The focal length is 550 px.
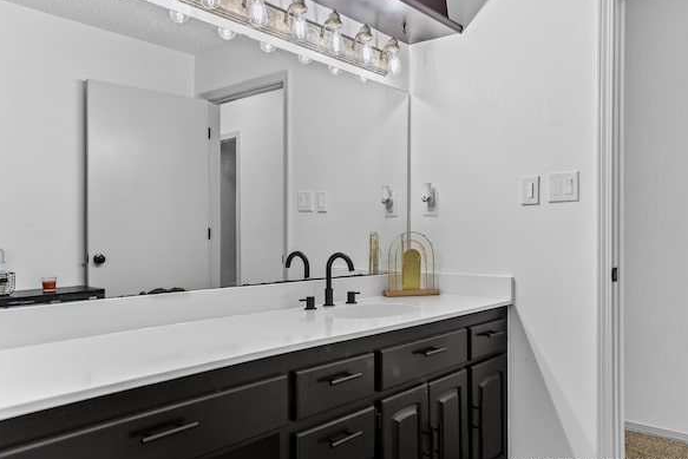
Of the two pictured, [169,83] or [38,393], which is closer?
[38,393]

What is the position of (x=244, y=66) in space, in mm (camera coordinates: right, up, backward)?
(-355, 584, -1958)

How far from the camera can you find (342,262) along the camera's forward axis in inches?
94.7

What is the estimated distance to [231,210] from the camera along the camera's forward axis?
6.33ft

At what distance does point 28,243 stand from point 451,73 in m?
1.88

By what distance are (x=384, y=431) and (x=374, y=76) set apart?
1.56 metres

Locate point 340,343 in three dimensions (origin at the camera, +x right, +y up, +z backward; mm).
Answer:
(-10, -321, -1533)

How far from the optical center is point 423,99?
8.57ft

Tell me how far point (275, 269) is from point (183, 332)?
58 centimetres

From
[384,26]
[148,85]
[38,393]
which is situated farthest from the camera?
[384,26]

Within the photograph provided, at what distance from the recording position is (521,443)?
89.9 inches

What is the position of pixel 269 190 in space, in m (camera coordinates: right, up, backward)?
(-0.29, 0.15, -2.11)

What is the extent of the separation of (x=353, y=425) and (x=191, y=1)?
141 cm

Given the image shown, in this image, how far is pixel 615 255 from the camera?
2.09 m

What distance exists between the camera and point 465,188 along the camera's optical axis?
2.47 m

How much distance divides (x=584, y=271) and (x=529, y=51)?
94 centimetres

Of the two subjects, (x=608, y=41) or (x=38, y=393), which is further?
(x=608, y=41)

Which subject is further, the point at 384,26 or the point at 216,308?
the point at 384,26

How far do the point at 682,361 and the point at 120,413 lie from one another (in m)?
2.77

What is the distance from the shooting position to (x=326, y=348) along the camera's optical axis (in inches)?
58.6

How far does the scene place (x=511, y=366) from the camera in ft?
7.62

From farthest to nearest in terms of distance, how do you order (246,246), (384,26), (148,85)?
(384,26) → (246,246) → (148,85)

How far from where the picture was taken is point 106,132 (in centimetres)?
157
